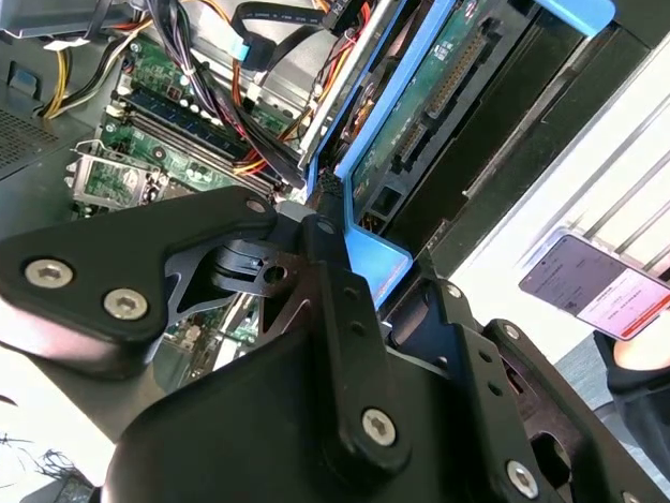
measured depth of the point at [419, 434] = 73 mm
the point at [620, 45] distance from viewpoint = 172 mm
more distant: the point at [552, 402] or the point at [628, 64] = the point at [628, 64]
